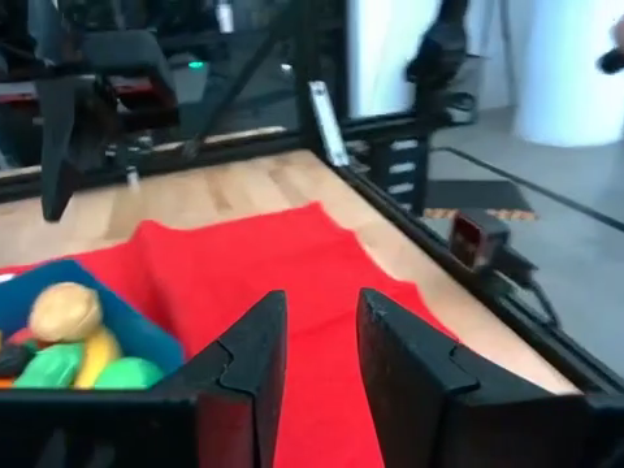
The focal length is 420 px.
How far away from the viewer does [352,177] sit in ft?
2.053

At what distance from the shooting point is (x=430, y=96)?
2.627 ft

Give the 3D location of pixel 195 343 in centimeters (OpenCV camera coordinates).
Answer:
(-9.4, 8.9, 33.3)

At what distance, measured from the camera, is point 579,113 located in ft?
10.070

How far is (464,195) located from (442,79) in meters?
1.842

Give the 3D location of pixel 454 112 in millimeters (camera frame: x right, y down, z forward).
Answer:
(272, -234, 828)

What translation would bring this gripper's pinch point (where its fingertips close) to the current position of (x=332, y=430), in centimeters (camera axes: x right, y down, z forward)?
(0.9, 10.2, 15.1)

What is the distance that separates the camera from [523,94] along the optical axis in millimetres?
3306

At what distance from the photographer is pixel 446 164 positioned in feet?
9.833

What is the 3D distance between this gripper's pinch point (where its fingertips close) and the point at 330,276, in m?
0.297

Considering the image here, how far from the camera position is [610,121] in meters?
3.080

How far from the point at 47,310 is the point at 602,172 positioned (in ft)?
10.279

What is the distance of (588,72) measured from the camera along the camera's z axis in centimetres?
292.9

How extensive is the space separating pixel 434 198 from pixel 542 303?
2.253 metres

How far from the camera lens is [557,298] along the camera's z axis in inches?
64.95

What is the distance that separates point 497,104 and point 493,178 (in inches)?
55.97

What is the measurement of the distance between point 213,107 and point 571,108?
3.187m

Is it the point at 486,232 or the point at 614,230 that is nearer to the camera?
the point at 486,232

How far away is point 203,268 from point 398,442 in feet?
1.233

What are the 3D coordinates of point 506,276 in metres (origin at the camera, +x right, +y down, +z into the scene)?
(0.159, 0.035, 0.356)

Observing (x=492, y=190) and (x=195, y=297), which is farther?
(x=492, y=190)

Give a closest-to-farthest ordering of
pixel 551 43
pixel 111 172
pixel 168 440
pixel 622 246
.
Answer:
pixel 168 440, pixel 111 172, pixel 622 246, pixel 551 43

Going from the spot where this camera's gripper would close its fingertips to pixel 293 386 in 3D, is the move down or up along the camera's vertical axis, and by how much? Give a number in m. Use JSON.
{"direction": "down", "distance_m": 0.087}

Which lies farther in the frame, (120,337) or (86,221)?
(86,221)

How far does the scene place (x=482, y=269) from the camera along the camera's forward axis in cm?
37.6

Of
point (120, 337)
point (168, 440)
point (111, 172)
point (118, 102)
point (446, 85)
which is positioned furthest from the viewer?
point (446, 85)

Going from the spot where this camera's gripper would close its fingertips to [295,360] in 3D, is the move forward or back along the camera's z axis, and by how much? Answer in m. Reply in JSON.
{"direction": "forward", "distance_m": 0.204}
